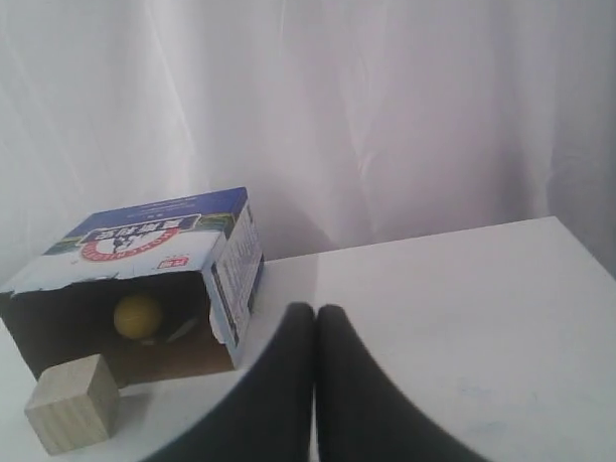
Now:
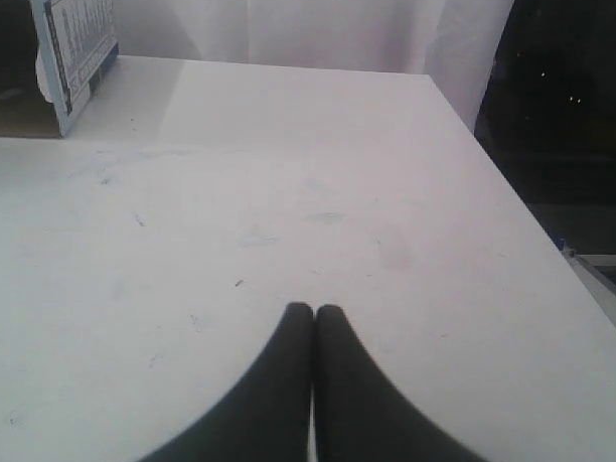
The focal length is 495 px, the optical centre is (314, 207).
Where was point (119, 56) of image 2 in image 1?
[265, 263]
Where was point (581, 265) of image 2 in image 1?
out of view
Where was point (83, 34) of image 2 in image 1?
[238, 268]
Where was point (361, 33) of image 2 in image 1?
[475, 188]
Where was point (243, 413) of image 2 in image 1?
on the gripper
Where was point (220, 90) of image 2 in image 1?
[355, 280]
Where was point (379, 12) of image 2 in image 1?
[488, 167]
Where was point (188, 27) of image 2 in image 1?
[317, 221]
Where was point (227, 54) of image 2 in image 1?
[353, 235]
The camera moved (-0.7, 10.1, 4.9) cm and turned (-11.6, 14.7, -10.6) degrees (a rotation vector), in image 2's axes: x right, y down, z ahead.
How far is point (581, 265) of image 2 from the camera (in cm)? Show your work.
Same point in image 1: out of view, so can't triangulate
Depth by eye ≈ 102.2 cm
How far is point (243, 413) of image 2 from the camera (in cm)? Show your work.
Same point in image 1: it moves with the camera, so can't triangulate
Depth by eye ≈ 7.5 cm
